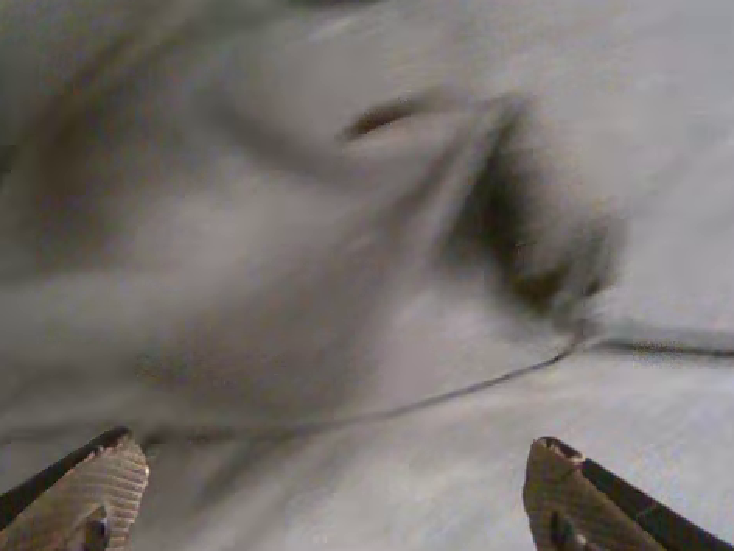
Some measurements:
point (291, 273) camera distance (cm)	14.9
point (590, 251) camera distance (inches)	7.1
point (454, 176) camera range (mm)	157
